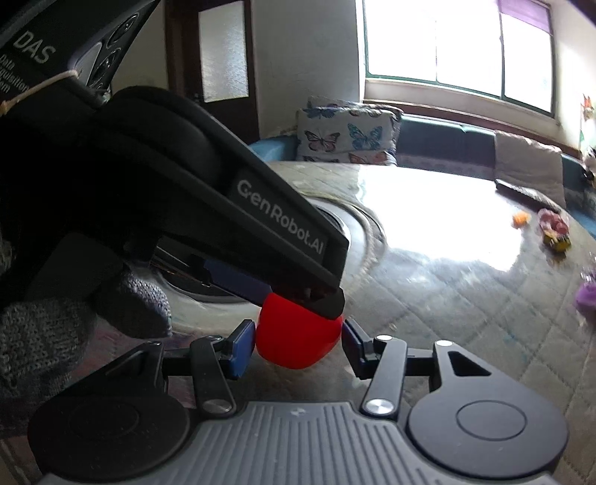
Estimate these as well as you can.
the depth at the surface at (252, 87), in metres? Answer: 1.85m
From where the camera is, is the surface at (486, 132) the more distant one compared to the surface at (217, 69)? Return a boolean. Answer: False
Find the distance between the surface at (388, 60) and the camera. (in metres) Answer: 1.97m
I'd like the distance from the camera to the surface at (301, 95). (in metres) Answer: 1.78m
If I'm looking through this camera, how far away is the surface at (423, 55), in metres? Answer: 1.84m
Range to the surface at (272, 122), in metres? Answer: 1.94m
